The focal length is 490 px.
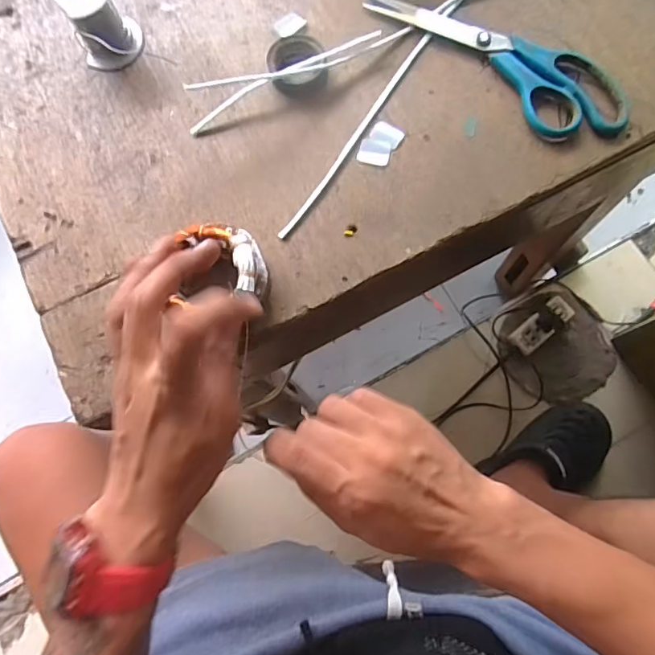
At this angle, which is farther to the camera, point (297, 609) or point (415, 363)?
point (415, 363)

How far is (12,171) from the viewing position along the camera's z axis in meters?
0.395

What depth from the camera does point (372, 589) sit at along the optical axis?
45.2 centimetres

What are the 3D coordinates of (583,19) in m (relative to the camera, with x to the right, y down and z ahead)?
(0.220, -0.264, 0.387)

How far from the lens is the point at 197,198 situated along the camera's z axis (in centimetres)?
37.9

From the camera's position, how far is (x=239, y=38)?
16.10 inches

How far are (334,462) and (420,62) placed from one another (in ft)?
1.067

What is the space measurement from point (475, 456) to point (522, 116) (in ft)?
1.887

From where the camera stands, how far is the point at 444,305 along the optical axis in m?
1.009

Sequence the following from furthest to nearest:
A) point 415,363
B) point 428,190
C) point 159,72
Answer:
point 415,363 → point 159,72 → point 428,190

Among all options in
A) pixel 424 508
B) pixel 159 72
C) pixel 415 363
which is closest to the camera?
pixel 424 508

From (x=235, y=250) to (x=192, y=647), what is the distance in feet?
1.074

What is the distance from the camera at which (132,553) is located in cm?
29.0

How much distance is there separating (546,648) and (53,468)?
0.442 m

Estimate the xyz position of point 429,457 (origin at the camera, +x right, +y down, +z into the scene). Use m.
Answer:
(0.063, 0.079, 0.299)

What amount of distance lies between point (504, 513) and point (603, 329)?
2.096 ft

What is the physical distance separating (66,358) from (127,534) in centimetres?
13.6

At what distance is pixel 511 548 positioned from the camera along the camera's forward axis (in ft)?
0.956

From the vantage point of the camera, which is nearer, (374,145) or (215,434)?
(215,434)

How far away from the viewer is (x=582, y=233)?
27.29 inches

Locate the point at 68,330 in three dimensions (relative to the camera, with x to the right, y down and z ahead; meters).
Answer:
(-0.183, 0.001, 0.364)

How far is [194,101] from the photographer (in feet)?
1.299
